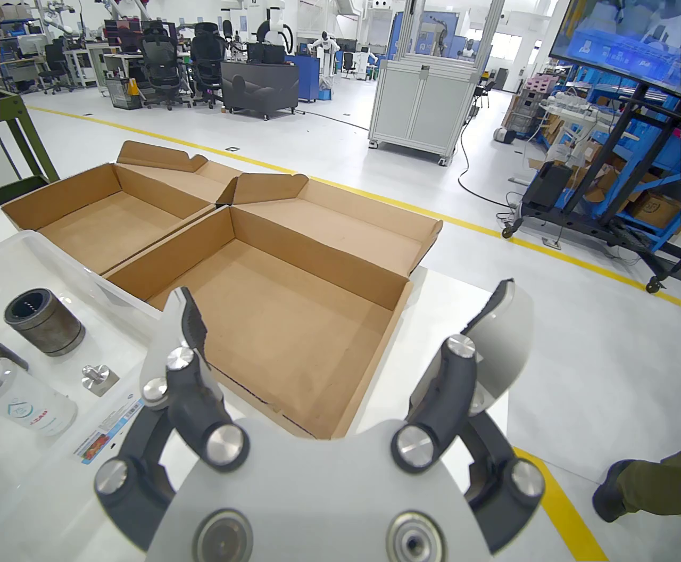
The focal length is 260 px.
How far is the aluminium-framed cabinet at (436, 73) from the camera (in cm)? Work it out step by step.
Real span ~ 79.0 cm
Endpoints: (387, 59), (476, 85)
Span in pixels = sqrt((476 - 387)**2 + (85 - 59)**2) = 93 px
Depth = focal length * real span / span in pixels = 260 * 79.0 / 93 = 220.9 cm
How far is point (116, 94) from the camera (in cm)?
323.9
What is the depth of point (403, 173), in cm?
233.5
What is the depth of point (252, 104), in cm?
315.1
